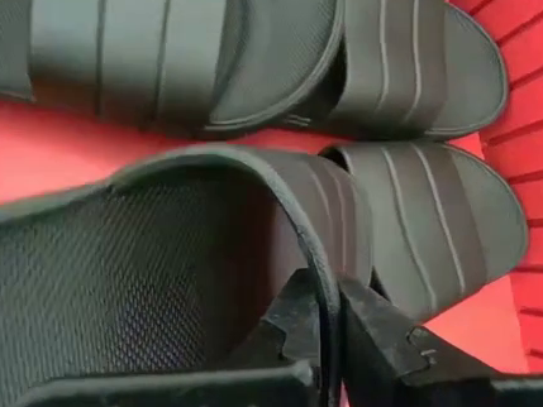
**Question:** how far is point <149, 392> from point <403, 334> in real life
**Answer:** 0.047 metres

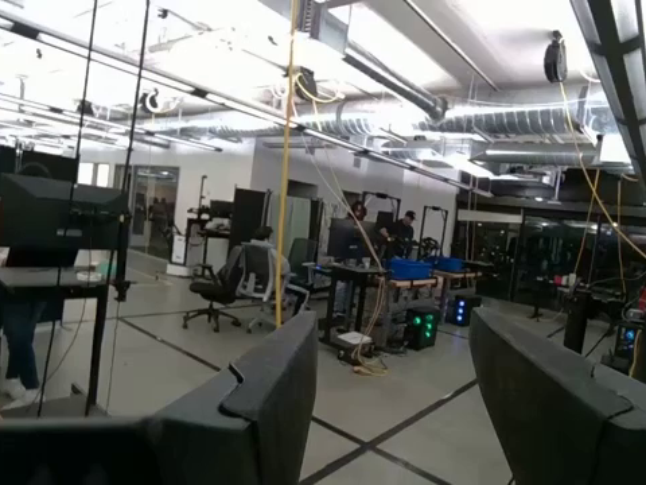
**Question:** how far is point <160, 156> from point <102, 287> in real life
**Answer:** 3.961 metres

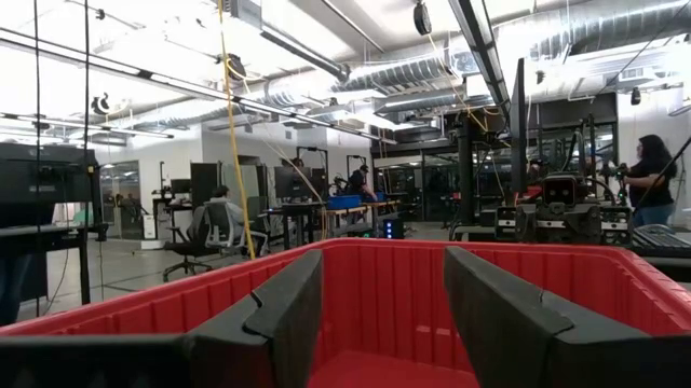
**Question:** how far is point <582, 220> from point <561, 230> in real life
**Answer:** 0.031 metres

